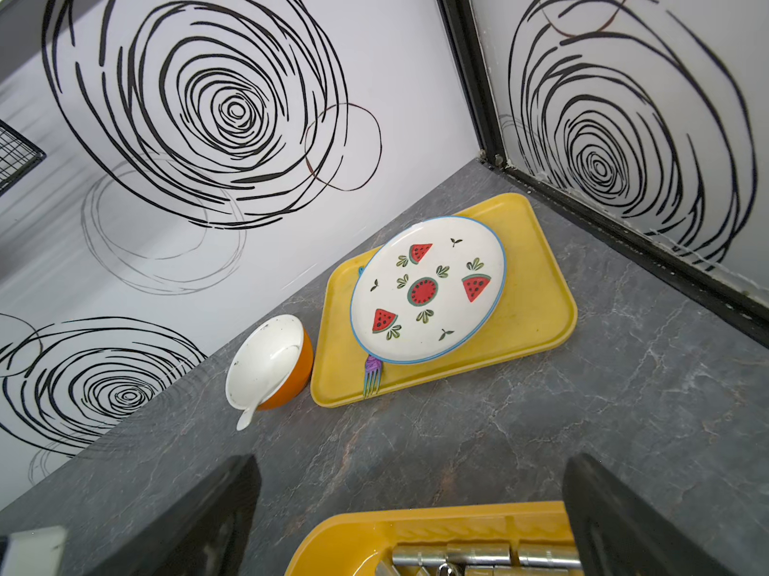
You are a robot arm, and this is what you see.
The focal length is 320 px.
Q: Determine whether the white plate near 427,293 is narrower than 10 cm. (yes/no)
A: no
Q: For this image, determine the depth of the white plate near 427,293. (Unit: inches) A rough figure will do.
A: About 16 in from the camera.
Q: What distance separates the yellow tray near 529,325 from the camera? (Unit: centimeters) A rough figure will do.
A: Its depth is about 32 cm.
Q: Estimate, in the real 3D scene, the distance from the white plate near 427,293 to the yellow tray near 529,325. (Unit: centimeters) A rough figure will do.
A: Best guess: 13 cm.
